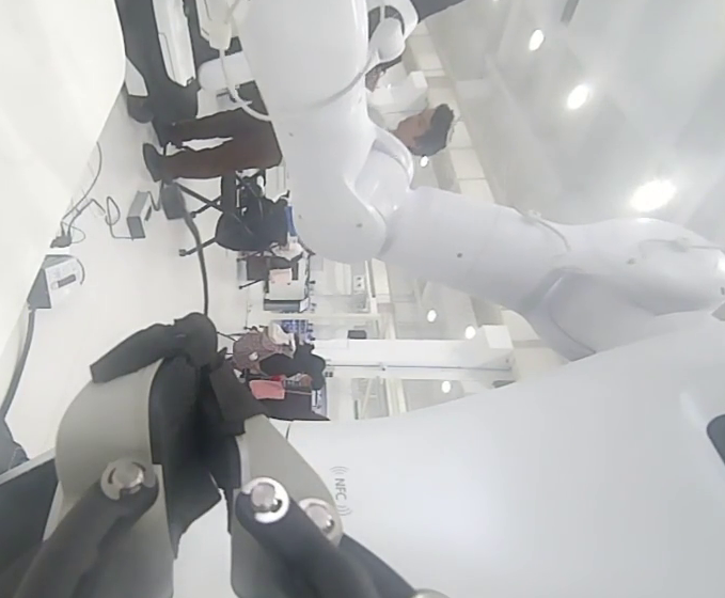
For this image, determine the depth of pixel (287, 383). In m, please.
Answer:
4.11
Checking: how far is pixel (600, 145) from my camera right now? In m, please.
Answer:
5.38
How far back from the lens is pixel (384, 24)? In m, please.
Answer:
2.26
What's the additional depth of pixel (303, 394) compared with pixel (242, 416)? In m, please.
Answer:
3.87
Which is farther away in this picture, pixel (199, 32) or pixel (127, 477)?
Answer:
pixel (199, 32)
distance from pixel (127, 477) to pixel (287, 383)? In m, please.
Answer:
4.14
